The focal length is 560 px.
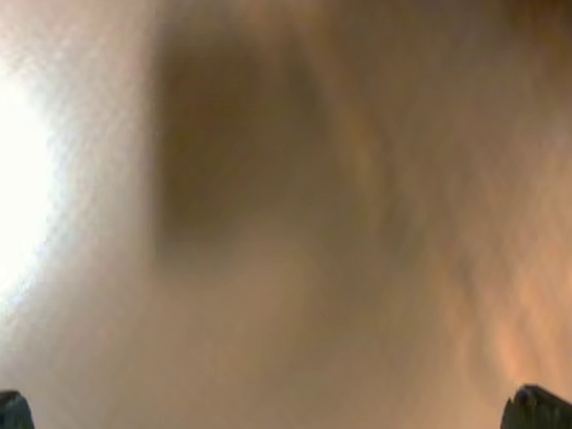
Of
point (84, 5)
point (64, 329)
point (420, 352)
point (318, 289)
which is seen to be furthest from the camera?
point (420, 352)

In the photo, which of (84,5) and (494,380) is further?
(494,380)

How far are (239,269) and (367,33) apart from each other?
0.086m

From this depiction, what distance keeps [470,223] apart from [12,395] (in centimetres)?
16.4

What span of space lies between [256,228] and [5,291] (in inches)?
3.20

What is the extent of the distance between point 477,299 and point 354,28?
0.114 metres

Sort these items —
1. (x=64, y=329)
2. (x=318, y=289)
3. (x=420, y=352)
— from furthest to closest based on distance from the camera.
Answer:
(x=420, y=352), (x=318, y=289), (x=64, y=329)

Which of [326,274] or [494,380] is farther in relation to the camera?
[494,380]

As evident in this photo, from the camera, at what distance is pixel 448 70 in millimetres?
185

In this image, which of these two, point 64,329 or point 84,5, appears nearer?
point 84,5

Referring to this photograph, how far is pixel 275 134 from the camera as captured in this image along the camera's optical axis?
6.95 inches

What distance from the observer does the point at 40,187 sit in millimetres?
162

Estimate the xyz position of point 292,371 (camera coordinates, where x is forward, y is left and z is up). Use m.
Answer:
(0.205, -0.002, -0.058)

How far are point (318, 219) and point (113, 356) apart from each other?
3.27 inches

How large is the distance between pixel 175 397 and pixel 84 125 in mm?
99

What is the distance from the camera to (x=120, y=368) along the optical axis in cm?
18.6

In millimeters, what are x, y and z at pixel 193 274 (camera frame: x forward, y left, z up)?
(183, 31, -20)

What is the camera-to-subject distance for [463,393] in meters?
0.229

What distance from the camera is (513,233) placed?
0.211m

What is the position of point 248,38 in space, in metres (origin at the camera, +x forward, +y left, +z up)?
(0.166, 0.011, 0.052)

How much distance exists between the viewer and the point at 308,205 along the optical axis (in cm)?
18.7

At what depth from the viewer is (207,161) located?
173 millimetres

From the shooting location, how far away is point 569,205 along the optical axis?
0.703 feet
